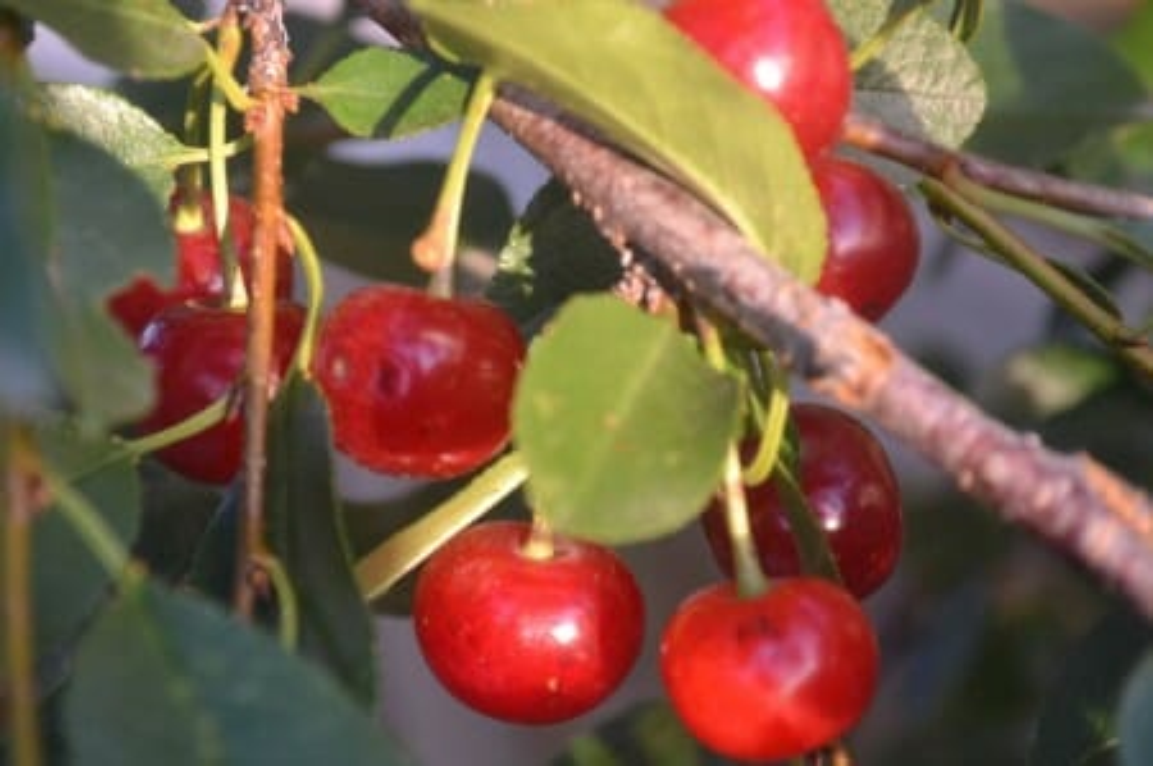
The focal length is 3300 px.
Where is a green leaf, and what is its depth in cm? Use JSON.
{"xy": [316, 539], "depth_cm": 27.6}
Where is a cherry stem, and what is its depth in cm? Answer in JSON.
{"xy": [219, 160], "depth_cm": 30.7}
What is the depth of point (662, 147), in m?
0.266
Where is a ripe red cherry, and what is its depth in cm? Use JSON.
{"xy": [526, 623], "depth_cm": 28.8}
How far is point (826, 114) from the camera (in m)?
0.284
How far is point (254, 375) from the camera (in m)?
0.277
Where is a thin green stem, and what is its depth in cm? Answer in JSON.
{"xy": [452, 193], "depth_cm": 28.2}
